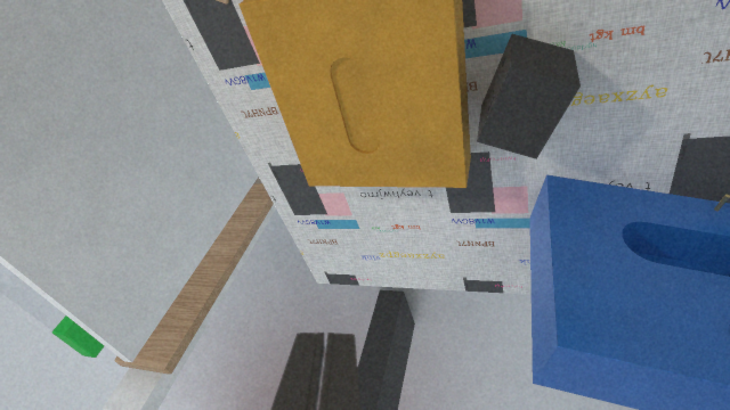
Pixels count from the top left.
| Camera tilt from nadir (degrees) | 47 deg |
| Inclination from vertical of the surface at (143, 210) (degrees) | 0 deg |
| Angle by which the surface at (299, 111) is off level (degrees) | 0 deg |
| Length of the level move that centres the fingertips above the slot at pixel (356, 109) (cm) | 13 centimetres |
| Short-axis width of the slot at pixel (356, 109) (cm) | 3 centimetres |
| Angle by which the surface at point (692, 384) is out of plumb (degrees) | 89 deg |
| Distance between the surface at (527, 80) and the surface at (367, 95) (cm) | 14 centimetres |
